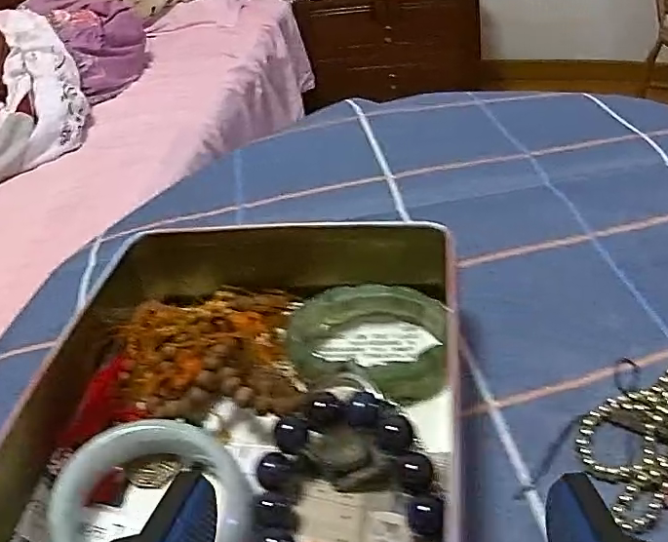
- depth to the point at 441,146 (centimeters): 39
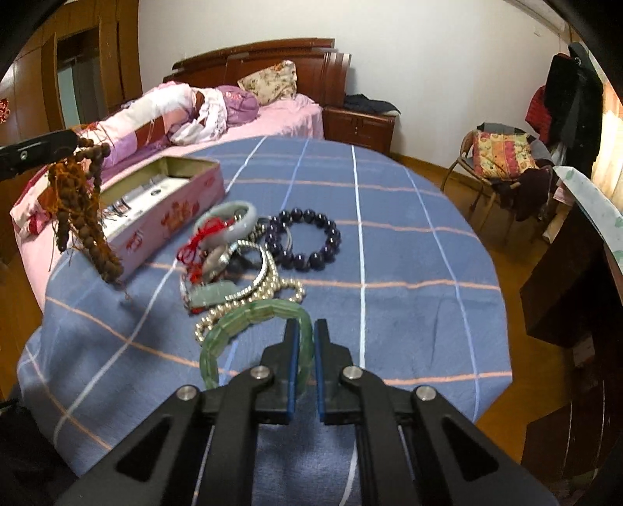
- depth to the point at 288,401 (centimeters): 7
